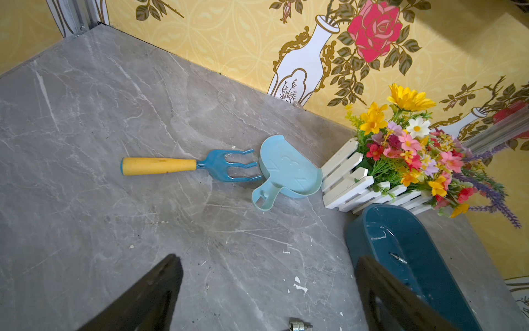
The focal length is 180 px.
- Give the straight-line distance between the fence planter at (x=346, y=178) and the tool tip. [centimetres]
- 29.0 cm
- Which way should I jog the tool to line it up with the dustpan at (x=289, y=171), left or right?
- Right
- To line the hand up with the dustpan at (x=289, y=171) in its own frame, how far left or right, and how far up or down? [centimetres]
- Right: 5.2 cm and down: 11.2 cm
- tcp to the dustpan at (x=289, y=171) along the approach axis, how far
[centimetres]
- 28.5 cm
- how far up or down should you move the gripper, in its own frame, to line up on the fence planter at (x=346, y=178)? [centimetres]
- Down: 9.4 cm
